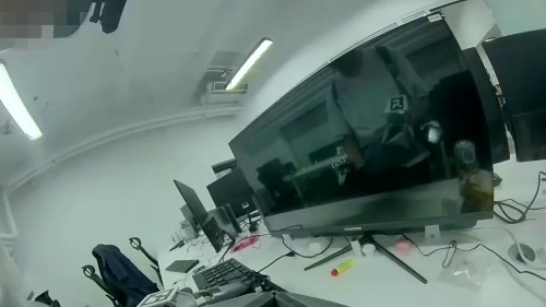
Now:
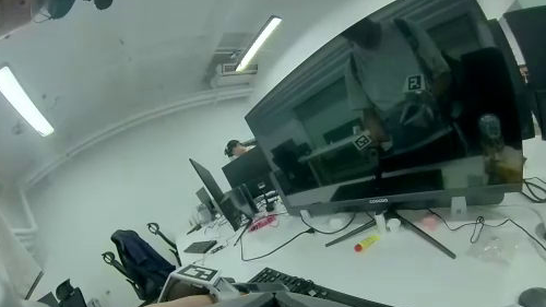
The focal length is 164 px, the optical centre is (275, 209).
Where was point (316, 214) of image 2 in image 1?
[296, 237]
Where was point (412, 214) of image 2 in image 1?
[387, 239]
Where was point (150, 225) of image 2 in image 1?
[132, 240]
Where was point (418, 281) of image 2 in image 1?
[390, 306]
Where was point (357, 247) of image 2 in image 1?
[334, 272]
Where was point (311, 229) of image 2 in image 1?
[292, 253]
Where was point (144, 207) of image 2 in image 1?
[126, 222]
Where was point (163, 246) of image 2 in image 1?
[144, 262]
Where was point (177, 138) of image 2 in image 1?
[164, 152]
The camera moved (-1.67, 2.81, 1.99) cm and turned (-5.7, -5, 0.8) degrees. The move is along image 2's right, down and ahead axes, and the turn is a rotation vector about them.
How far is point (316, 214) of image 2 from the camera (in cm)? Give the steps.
Match in image 1: (296, 237)
Lens distortion: small
With the camera's turn undone = (296, 237) rotated by (5.7, 5, -0.8) degrees = (311, 220)
Parallax in y = 220 - 214 = 6 px, too small to triangulate
Depth ~ 72.9 cm
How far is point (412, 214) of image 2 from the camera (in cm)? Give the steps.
Match in image 1: (387, 239)
Lens distortion: too large to triangulate
Depth ~ 38.4 cm
